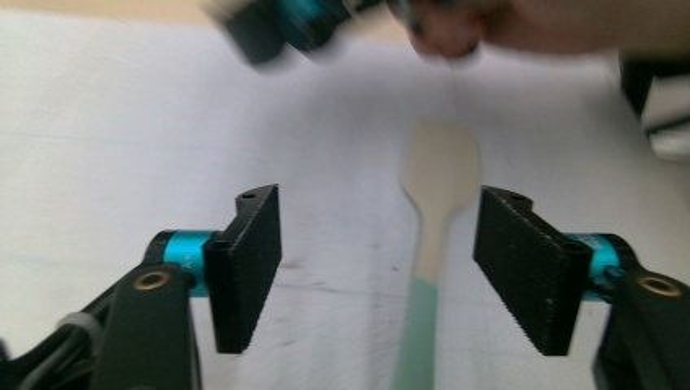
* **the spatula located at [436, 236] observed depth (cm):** 19.1
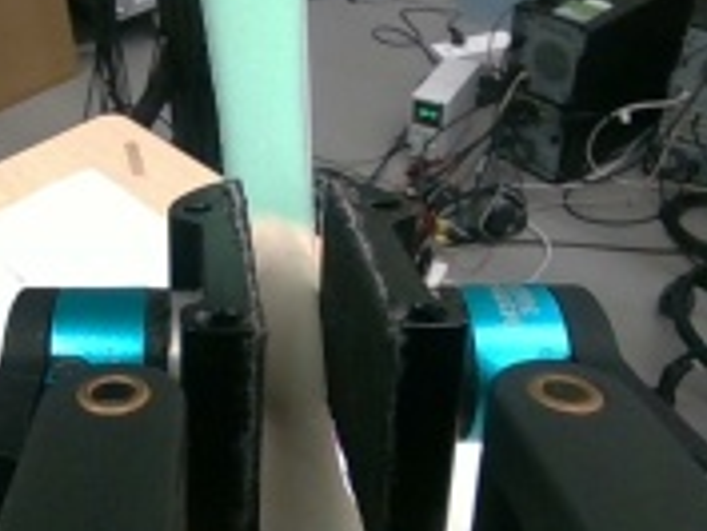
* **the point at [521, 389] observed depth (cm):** 7.2
